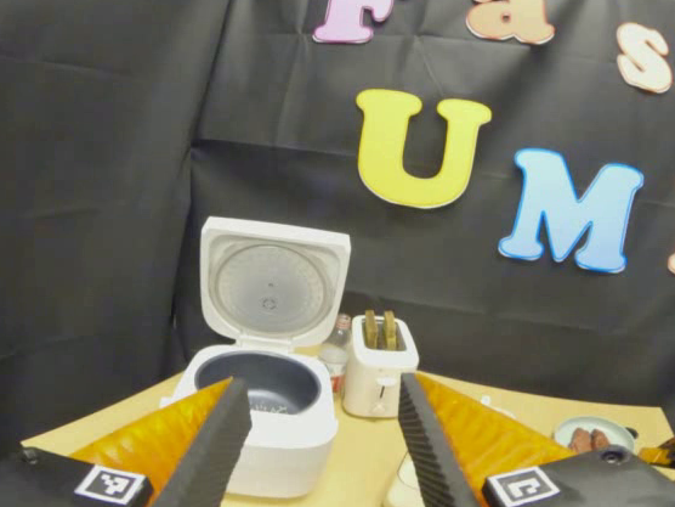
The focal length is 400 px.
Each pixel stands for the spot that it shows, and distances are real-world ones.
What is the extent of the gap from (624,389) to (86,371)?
1.586 meters

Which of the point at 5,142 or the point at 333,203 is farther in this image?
the point at 333,203

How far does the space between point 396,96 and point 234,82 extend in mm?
571

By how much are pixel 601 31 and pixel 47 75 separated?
146.8 centimetres

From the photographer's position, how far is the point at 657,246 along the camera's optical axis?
0.777 m

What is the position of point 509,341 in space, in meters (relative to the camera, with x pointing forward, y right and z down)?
(0.996, 0.481, 0.287)

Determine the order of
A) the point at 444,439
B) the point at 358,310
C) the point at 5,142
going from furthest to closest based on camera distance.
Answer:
the point at 358,310 > the point at 5,142 > the point at 444,439

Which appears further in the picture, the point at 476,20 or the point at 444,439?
the point at 476,20

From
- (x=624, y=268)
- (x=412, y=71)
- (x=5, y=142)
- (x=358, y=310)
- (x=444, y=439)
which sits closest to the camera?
(x=444, y=439)

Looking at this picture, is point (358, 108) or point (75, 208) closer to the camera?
point (75, 208)

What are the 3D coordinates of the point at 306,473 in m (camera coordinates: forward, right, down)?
(0.481, -0.042, 0.365)

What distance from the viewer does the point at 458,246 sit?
1.006m

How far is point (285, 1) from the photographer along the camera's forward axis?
1.076 m

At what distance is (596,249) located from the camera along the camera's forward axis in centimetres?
85.9

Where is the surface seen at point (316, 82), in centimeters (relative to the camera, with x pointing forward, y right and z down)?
(107.6, -6.3, -59.0)

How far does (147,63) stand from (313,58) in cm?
52.1

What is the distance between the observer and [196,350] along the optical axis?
50.73 inches

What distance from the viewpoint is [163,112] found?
3.411 feet

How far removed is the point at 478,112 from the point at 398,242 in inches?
18.07

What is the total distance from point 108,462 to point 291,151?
3.712 feet

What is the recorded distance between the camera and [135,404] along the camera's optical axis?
0.665 meters

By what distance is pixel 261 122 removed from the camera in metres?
1.149

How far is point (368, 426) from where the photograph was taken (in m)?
0.740
